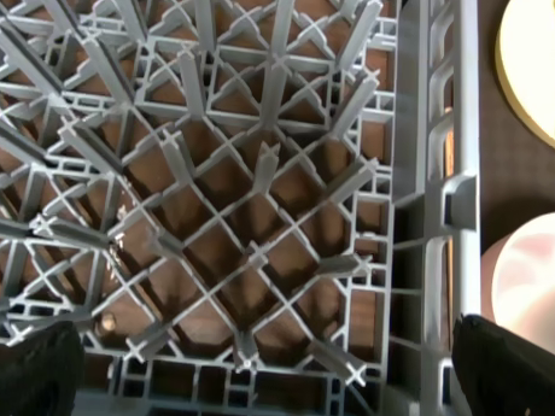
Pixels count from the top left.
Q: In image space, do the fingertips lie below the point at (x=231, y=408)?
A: No.
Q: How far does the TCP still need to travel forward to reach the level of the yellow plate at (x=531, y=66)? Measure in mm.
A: 275 millimetres.
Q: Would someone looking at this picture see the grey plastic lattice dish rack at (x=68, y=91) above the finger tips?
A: Yes.
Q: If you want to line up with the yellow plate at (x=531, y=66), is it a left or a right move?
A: Right.
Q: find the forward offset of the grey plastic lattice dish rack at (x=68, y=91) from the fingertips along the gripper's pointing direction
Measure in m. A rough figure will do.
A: 0.23 metres.
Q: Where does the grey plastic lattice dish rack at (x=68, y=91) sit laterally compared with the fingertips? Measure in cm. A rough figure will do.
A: 14 centimetres to the left.
